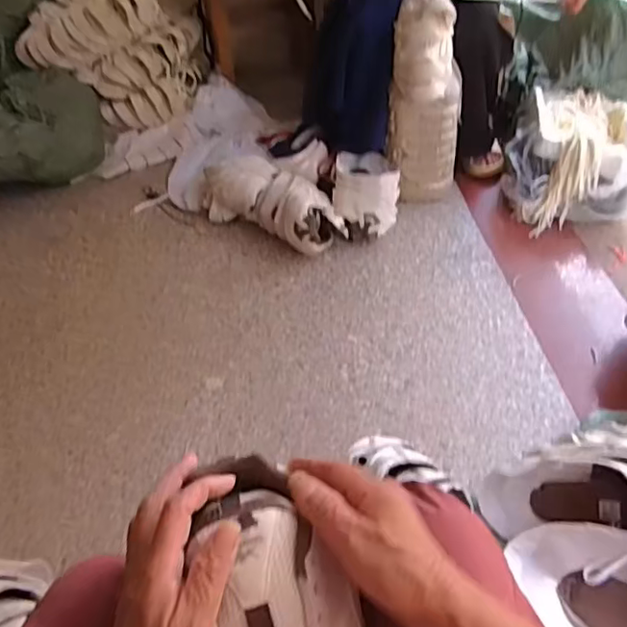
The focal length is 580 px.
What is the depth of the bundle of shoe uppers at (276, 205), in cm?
137.7
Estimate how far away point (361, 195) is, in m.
1.35
